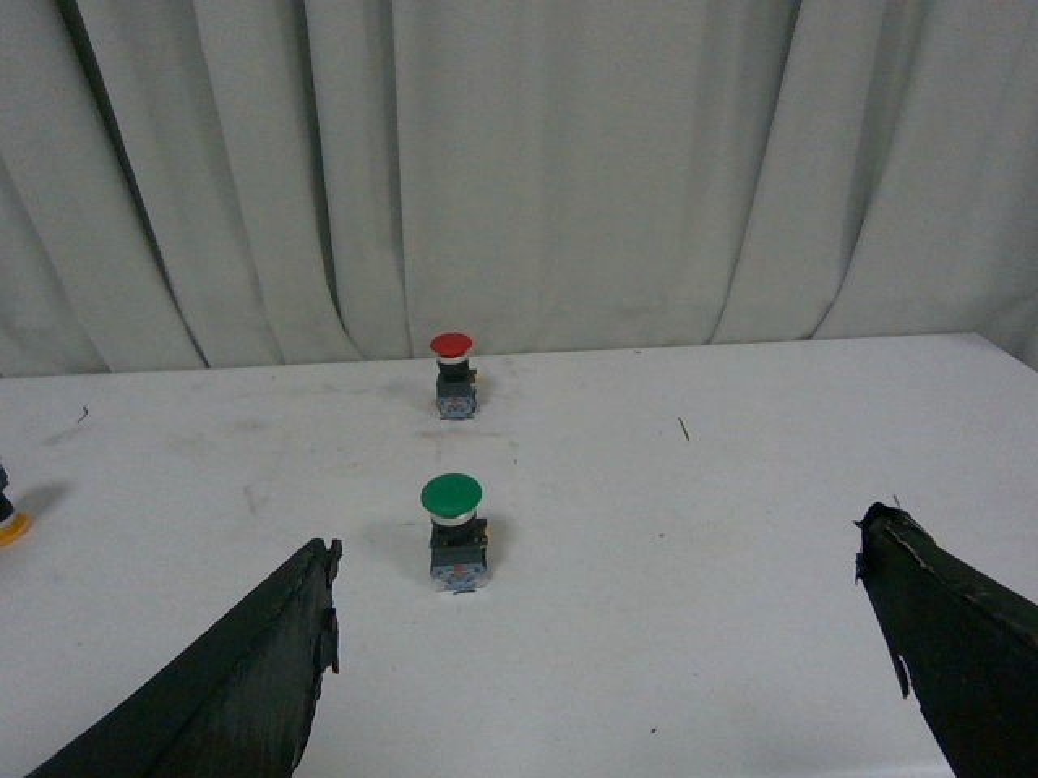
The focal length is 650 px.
[request] Find the true width of the green-capped button near column 451, row 495. Give it in inches.
[reply] 1.5 inches.
[request] The red-capped button near column 451, row 344 or the green-capped button near column 451, row 495: which one is farther away from the camera?
[reply] The red-capped button.
